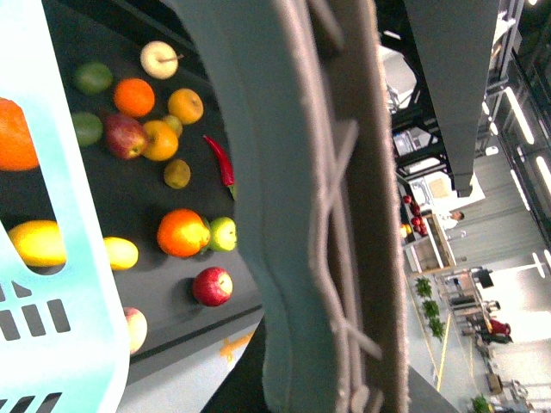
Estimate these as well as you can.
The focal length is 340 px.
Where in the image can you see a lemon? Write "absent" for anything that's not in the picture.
column 120, row 253
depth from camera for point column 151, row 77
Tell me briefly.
The camera is separated from point column 151, row 77 by 76.4 cm.
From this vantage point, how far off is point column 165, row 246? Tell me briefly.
Seen from the camera, point column 165, row 246 lies at a depth of 62.1 cm.
